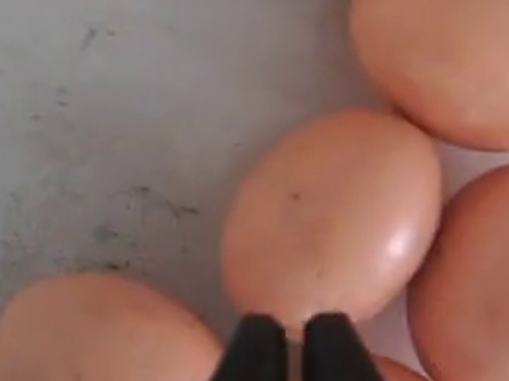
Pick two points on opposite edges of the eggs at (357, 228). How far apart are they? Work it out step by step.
Real size ≈ 4.3 cm
Endpoints: (241, 185), (425, 253)
Size in pixels = √((425 − 241)² + (253 − 185)²) = 196 px
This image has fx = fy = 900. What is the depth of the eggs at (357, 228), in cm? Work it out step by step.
Distance from the camera = focal length × real size ÷ size in pixels = 900 × 4.3 ÷ 196 = 19.7 cm
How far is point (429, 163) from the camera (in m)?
0.20
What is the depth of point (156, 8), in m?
0.23
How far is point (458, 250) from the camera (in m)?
0.21
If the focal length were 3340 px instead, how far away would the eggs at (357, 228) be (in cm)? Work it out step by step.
Distance from the camera = focal length × real size ÷ size in pixels = 3340 × 4.3 ÷ 196 = 73.3 cm
